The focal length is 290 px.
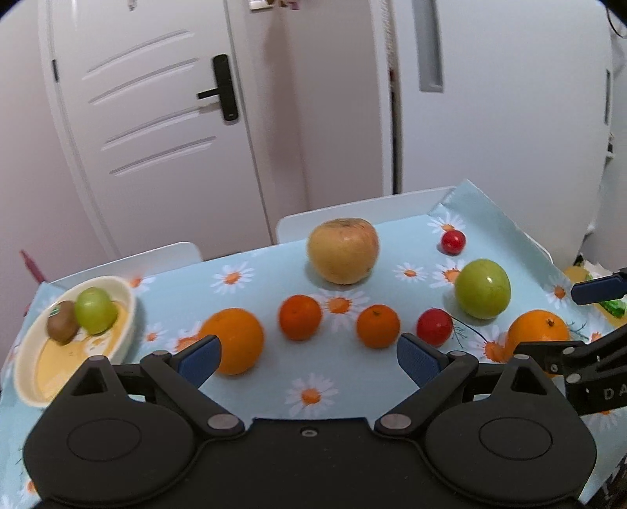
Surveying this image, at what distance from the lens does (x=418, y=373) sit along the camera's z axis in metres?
0.116

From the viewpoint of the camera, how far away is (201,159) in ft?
3.547

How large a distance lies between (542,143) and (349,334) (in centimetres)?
62.3

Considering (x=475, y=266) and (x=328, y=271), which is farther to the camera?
(x=328, y=271)

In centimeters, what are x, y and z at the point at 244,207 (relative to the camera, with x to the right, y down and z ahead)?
(-29.1, -28.3, 125.3)

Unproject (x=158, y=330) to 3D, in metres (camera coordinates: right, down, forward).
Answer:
(-0.165, 0.064, 0.283)

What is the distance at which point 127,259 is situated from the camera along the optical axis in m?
0.339

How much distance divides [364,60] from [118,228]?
1.263 m

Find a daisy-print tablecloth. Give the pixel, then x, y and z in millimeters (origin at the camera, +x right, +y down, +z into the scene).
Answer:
(352, 384), at (33, 88, 215)

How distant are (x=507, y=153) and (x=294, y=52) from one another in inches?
27.93

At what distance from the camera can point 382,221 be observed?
0.390 metres

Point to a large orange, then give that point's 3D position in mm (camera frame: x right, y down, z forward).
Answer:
(239, 340), at (-54, 53, 216)

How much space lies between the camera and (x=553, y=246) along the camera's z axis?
2.197ft

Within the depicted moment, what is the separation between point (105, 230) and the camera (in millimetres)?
1131

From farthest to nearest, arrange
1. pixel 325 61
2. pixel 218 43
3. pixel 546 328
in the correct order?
pixel 218 43 > pixel 325 61 > pixel 546 328

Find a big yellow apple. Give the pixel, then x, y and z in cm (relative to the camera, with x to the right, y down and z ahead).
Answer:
(343, 250), at (3.1, -1.9, 27.1)

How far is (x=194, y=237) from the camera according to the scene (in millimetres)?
1282

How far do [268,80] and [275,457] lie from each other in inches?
47.17

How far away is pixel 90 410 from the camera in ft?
0.172

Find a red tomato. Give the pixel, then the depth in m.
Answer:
[433,327], 0.219 m

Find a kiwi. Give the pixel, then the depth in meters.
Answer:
[62,325], 0.253 meters

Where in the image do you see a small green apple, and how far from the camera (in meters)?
(93,310), 0.257 meters

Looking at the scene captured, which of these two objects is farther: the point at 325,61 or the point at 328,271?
the point at 325,61
